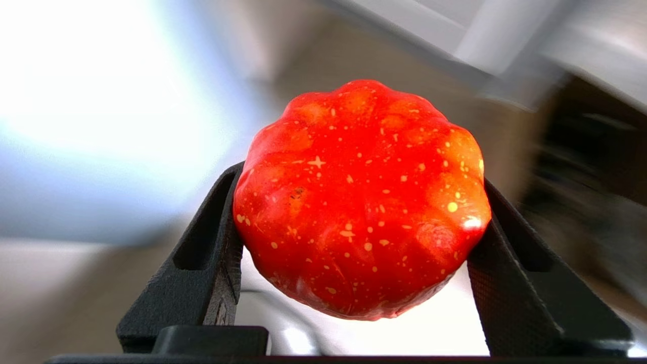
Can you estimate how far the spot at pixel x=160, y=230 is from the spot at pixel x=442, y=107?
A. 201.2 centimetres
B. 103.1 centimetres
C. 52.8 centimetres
B
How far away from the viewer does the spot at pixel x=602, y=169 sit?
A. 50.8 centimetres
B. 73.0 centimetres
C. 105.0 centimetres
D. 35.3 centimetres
C
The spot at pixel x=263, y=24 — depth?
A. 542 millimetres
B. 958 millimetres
B
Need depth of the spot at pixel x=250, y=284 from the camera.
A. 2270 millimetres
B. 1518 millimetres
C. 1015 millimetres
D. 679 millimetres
C
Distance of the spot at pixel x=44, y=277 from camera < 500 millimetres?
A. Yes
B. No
B
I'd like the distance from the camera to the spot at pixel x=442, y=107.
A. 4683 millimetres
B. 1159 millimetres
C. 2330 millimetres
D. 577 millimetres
B
